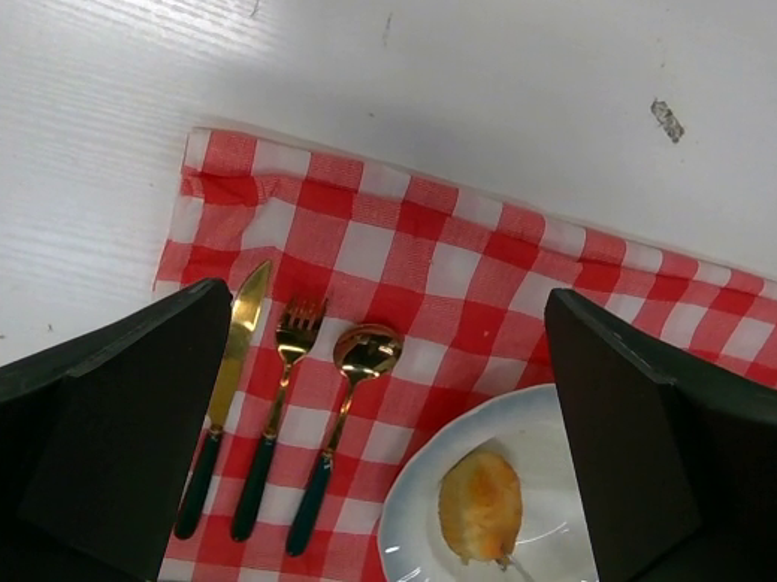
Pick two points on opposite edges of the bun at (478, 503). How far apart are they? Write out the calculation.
Physical span ~ 5.0 cm
Edges: (440, 499), (522, 509)
Apparent span = sqrt((522 - 440)**2 + (509 - 499)**2) = 83 px
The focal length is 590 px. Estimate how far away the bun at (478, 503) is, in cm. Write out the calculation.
Depth = focal length * physical span / apparent span = 590 * 5.0 / 83 = 35.5 cm
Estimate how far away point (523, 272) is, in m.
0.343
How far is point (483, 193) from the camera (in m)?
0.339
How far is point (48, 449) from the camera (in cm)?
7.1
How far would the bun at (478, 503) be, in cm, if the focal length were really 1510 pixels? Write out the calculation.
Depth = focal length * physical span / apparent span = 1510 * 5.0 / 83 = 91.0 cm
